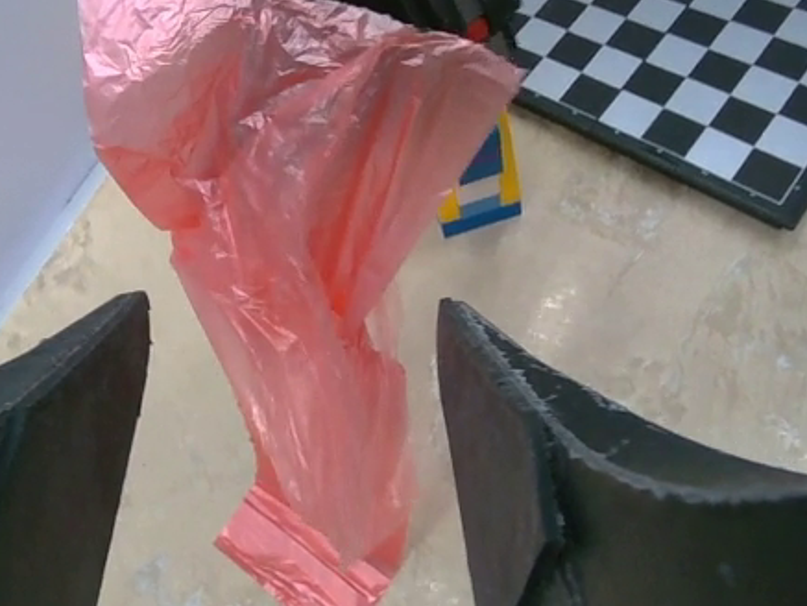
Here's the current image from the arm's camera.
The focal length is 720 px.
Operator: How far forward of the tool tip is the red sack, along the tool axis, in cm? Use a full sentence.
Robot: The fingertips would draw level with the red sack after a forward move of 3.3 centimetres.
